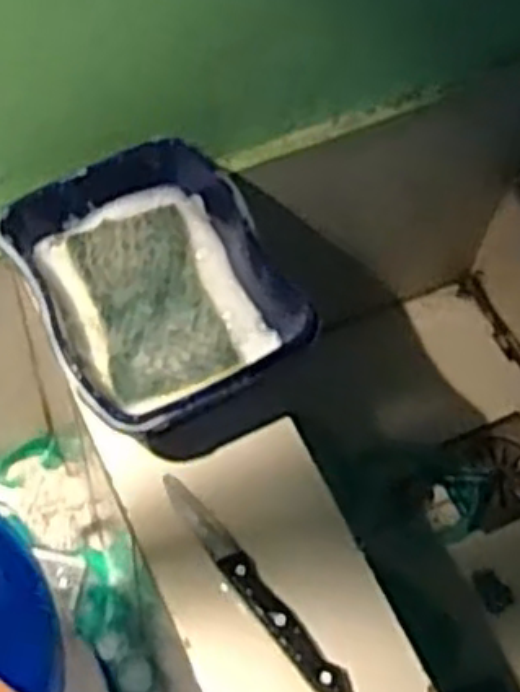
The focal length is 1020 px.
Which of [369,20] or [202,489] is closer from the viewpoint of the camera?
[202,489]

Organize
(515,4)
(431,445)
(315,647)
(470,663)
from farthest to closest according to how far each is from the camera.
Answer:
(431,445), (470,663), (515,4), (315,647)

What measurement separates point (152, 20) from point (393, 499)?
0.588 m

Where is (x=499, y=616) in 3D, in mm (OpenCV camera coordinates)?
(242, 276, 1059)

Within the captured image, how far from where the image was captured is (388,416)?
1155 millimetres

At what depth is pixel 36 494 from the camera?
1001 mm

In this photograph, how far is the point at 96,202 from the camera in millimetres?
744

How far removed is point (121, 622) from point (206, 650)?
376 millimetres

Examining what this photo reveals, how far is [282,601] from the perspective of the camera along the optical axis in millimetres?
656

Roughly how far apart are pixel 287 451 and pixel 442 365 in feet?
1.765

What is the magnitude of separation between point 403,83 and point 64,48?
1.008 ft

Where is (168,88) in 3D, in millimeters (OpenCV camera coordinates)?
(-68, -190, 752)

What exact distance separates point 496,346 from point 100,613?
542 millimetres

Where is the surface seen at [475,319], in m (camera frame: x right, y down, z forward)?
(0.248, -0.030, 1.209)

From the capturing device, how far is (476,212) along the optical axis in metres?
1.114

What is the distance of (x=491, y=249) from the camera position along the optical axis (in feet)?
3.827

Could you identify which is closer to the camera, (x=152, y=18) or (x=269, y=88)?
(x=152, y=18)

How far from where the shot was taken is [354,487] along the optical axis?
1.092 m

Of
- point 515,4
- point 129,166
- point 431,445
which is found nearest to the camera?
point 129,166

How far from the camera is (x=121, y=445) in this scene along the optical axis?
2.270 ft

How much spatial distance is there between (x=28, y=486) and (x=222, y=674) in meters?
0.424

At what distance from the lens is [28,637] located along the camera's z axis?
2.061 ft
